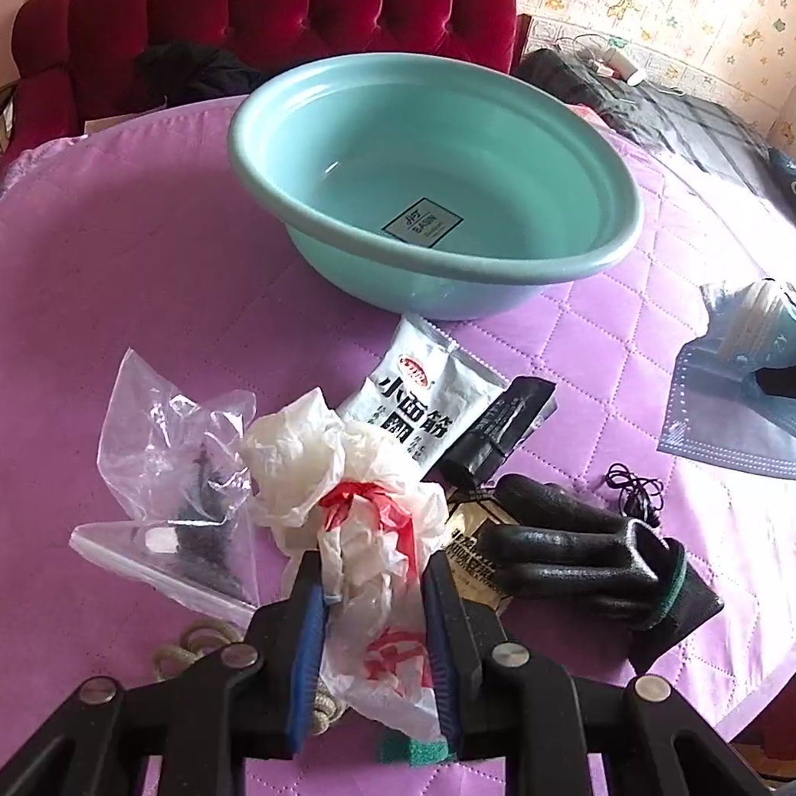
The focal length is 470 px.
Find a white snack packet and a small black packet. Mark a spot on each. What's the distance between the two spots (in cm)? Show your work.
White snack packet: pixel (425, 399), depth ≈ 25.8 cm
Small black packet: pixel (502, 422), depth ≈ 25.0 cm
Difference in the image plane ≈ 4.3 cm
Depth difference = 25.8 - 25.0 = 0.8 cm
Distance = √(difference in the image plane² + depth difference²) = √(4.3² + 0.8²) = 4.4 cm
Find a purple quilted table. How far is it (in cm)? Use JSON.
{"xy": [88, 284], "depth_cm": 28.4}
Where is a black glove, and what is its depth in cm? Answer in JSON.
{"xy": [586, 552], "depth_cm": 21.5}
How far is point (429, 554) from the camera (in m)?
0.115
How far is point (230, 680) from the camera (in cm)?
6.7
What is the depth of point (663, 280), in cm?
33.7
